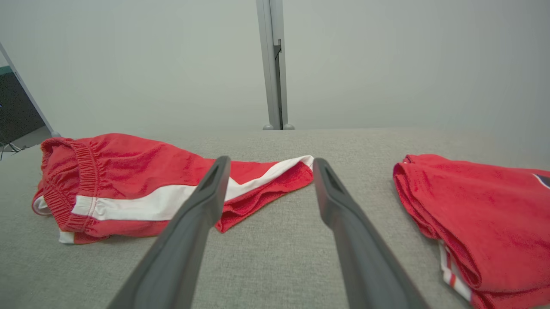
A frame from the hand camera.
### what depth is the surface at (426, 64) at
Tell me briefly.
Somewhere near 54.7 cm.

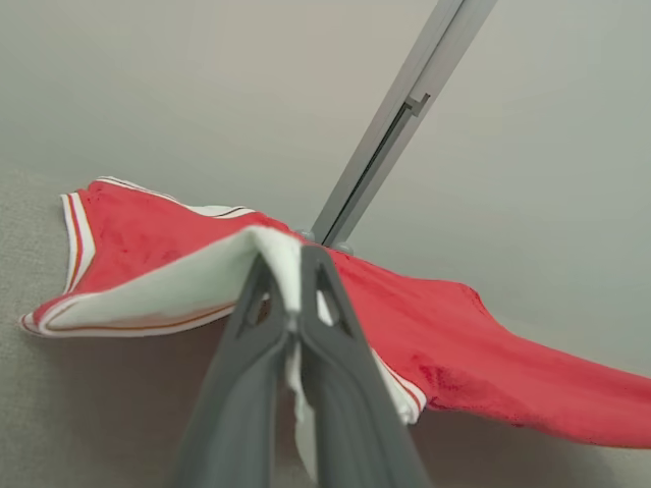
### what depth is the surface at (458, 185) at
Tell me briefly.
Somewhere near 77.7 cm.

